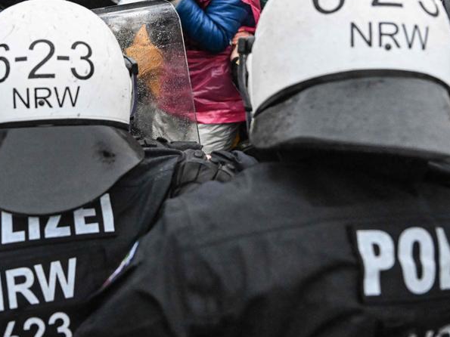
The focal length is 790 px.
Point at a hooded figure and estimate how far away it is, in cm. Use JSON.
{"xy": [212, 17], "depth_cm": 239.1}
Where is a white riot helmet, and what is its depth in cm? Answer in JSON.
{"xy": [355, 63], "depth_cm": 118.3}
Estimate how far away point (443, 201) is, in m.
1.21
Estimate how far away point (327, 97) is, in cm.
117.9
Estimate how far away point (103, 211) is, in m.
1.39
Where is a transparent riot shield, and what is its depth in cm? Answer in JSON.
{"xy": [155, 69], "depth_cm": 185.0}
